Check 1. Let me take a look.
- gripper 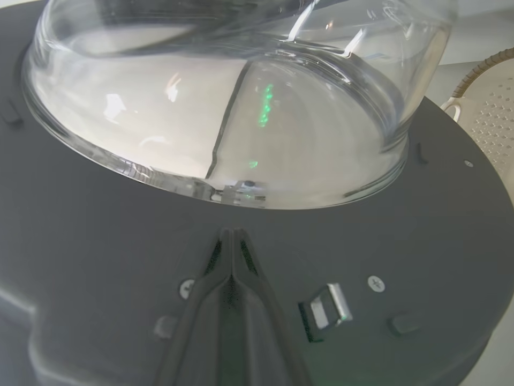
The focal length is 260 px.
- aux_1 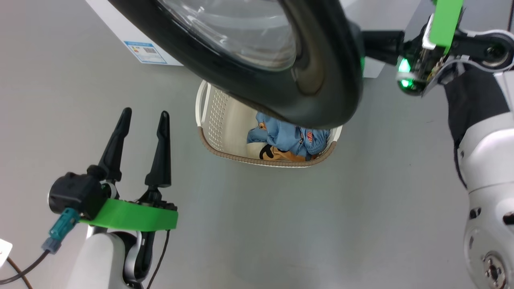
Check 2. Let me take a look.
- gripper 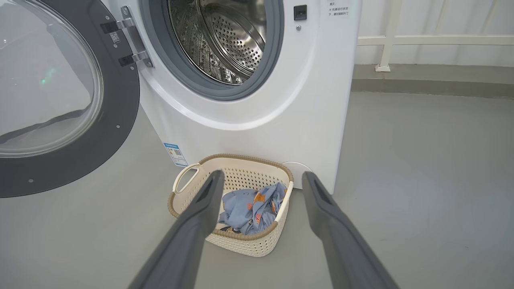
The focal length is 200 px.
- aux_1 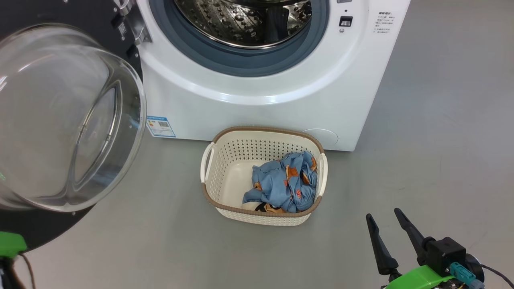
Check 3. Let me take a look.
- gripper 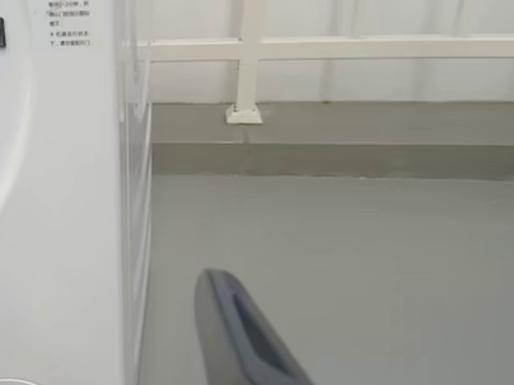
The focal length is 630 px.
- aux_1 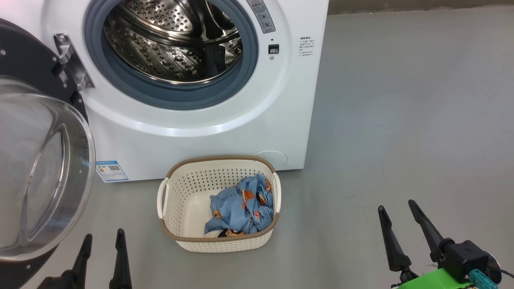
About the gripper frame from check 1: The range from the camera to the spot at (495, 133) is 0.397 meters.
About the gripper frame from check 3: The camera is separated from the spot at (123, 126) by 0.450 meters.
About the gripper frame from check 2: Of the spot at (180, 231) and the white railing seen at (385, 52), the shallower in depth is the spot at (180, 231).
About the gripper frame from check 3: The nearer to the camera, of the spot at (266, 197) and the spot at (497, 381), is the spot at (497, 381).
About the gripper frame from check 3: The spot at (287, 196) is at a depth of 1.190 meters.
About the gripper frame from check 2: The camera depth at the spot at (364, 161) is 0.635 meters.
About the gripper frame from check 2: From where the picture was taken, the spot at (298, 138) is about 0.456 meters away.
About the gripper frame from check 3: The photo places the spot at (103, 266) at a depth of 0.490 meters.
